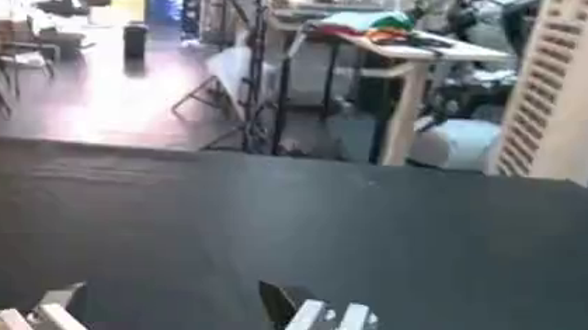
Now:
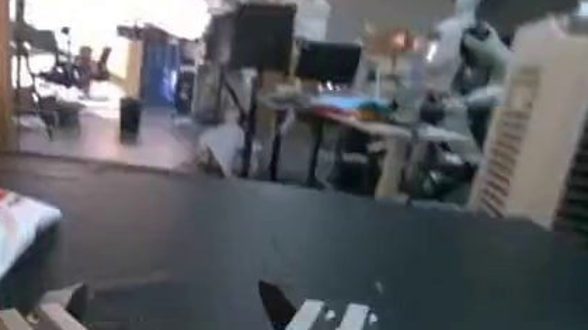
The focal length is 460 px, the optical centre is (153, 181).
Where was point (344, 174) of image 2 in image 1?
[364, 91]
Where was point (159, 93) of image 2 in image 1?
[165, 13]
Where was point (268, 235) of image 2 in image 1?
[235, 250]
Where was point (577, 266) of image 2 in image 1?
out of view
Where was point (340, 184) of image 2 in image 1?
[359, 105]
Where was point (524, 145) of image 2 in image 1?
[570, 66]
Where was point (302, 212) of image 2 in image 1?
[285, 203]
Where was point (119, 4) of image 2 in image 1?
out of view
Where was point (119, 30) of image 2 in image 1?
out of view
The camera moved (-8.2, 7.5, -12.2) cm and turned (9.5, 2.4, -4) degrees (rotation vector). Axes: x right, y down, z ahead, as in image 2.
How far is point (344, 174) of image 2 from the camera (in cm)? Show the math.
Match in image 1: (364, 91)
Lens distortion: small
Corrected for the turn = (364, 91) rotated by (-9.5, -2.4, 4) degrees = (341, 183)
Parallax in y = 183 - 174 = 9 px, too small to triangulate
Depth by eye ≈ 400.6 cm
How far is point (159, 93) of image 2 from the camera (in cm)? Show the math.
Match in image 1: (165, 13)
Lens distortion: small
Corrected for the turn = (165, 13) rotated by (-9.5, -2.4, 4) degrees = (154, 96)
Parallax in x = 154 - 159 = -5 px, too small to triangulate
Depth by eye ≈ 652.4 cm
